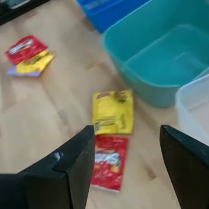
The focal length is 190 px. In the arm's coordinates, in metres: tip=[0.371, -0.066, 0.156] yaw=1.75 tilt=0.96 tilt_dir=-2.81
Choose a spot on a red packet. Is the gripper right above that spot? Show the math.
Red packet: at (108, 162)
Where the gripper would land: (149, 186)
Offset right in the image ≈ -0.053 m
Offset up in the image ≈ 0.030 m
Image right, in the arm's axes = (cos(yaw), sin(yaw)) = (cos(1.75), sin(1.75)) = (-0.178, 0.984)
Image up, in the arm's axes = (-sin(yaw), cos(yaw)) = (-0.984, -0.178)
Move = offset right · image right + offset up · image up = -0.053 · (-0.178, 0.984) + 0.030 · (-0.984, -0.178) = (-0.020, -0.057) m
Target = tip + move = (0.371, -0.066) + (-0.020, -0.057) = (0.351, -0.123) m
Distance to move = √((-0.020)² + (-0.057)²) = 0.060 m
Lined up (within 0.02 m)? 0.060 ≥ 0.02, so no
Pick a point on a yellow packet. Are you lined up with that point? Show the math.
Yellow packet: at (112, 111)
Where the gripper would land: (149, 186)
Offset right in the image ≈ -0.043 m
Offset up in the image ≈ 0.101 m
Image right, in the arm's axes = (cos(yaw), sin(yaw)) = (cos(1.75), sin(1.75)) = (-0.178, 0.984)
Image up, in the arm's axes = (-sin(yaw), cos(yaw)) = (-0.984, -0.178)
Move = offset right · image right + offset up · image up = -0.043 · (-0.178, 0.984) + 0.101 · (-0.984, -0.178) = (-0.092, -0.060) m
Target = tip + move = (0.371, -0.066) + (-0.092, -0.060) = (0.279, -0.126) m
Distance to move = √((-0.092)² + (-0.060)²) = 0.110 m
Lined up (within 0.02 m)? 0.110 ≥ 0.02, so no
